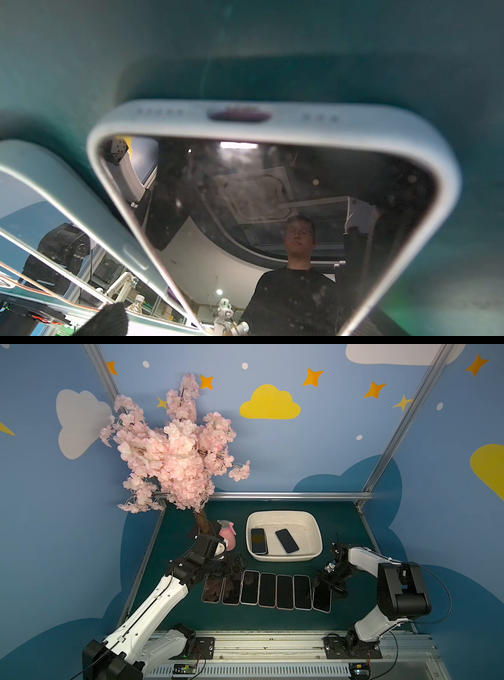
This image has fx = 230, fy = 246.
Say whether the white-cased phone at <274, 243> is less than 6.2 centimetres from the pincer tips.
Yes

